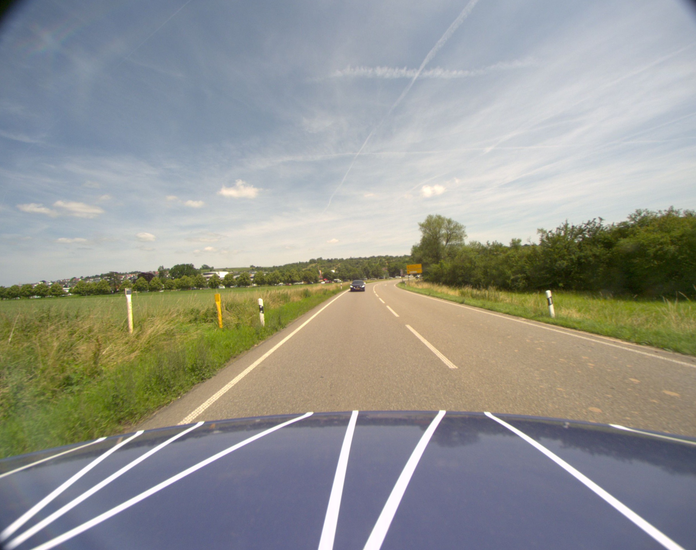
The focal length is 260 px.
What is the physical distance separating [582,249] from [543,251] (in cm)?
285

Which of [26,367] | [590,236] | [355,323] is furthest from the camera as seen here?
[590,236]

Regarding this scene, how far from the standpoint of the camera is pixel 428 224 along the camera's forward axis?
2323 inches

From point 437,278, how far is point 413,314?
41075 mm

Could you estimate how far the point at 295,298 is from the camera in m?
17.1

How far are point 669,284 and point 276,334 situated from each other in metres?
24.8

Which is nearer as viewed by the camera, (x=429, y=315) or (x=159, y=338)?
(x=159, y=338)

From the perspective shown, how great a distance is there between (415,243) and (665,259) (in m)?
50.9

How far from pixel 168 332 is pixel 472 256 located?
3697cm

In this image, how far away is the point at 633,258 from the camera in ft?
58.9

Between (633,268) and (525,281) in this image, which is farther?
(525,281)

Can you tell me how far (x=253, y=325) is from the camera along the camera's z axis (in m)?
6.92

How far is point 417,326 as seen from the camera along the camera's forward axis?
8551 millimetres

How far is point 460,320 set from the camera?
9.28 meters

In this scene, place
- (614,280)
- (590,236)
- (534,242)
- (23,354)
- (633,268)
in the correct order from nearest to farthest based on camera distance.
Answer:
(23,354)
(633,268)
(614,280)
(590,236)
(534,242)

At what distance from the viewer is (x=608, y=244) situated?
21.1 m

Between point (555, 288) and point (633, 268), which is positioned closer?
point (633, 268)

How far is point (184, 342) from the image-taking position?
246 inches

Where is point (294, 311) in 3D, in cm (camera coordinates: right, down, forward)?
(-263, 181, 1279)

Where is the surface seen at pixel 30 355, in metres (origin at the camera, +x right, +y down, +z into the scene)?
(-5.64, 1.45, 4.72)

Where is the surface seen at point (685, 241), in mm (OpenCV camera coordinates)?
(22118, -2196, 16234)

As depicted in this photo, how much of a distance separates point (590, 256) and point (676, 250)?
6.29m

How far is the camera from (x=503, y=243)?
3786cm
